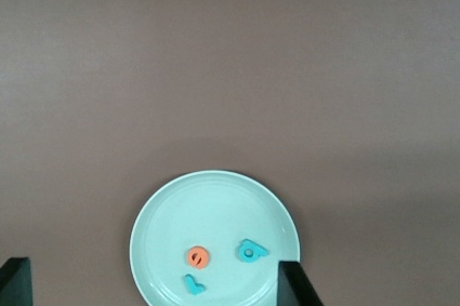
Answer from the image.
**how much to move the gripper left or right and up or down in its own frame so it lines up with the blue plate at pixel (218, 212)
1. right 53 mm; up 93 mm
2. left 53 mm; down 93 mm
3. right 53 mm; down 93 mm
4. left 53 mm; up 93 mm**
3

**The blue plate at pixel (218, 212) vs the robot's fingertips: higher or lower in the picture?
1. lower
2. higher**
2

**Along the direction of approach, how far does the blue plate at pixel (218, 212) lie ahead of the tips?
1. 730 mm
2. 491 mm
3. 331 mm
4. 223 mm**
3

